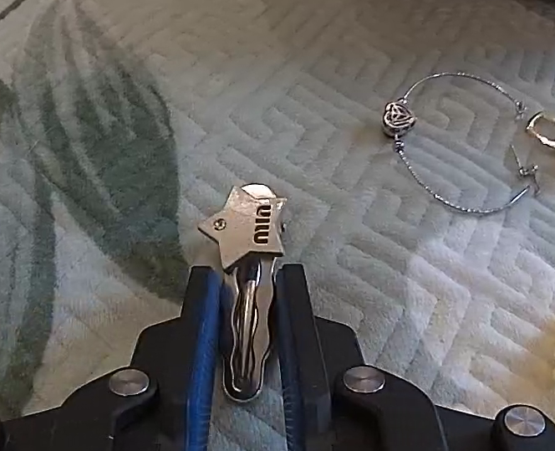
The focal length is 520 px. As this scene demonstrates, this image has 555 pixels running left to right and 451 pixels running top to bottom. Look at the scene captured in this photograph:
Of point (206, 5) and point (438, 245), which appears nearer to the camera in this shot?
point (438, 245)

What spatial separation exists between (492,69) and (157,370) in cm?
17.4

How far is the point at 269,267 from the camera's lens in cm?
12.8

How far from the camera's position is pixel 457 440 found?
0.235 feet

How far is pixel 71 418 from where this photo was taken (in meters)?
0.068

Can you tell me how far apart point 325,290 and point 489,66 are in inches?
4.79

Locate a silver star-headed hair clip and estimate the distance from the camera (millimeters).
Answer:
(252,278), 126 millimeters

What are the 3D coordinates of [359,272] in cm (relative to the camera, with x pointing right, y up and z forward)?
(2.2, -1.3, 13.8)

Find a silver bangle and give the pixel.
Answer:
(462, 143)

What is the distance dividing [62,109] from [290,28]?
92 mm

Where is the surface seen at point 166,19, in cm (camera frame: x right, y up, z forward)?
(-4.3, 7.9, 18.6)

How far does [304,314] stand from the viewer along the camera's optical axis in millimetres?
100

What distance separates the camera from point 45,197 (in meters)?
0.139

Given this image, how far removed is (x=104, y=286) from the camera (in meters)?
0.129

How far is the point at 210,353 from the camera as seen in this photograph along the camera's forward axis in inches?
3.55

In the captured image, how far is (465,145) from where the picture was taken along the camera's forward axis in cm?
16.7

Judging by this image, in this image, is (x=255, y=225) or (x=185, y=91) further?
(x=185, y=91)

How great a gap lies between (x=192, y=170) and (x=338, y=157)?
45 mm

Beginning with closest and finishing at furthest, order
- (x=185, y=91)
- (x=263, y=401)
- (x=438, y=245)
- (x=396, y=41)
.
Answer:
(x=263, y=401) < (x=438, y=245) < (x=185, y=91) < (x=396, y=41)
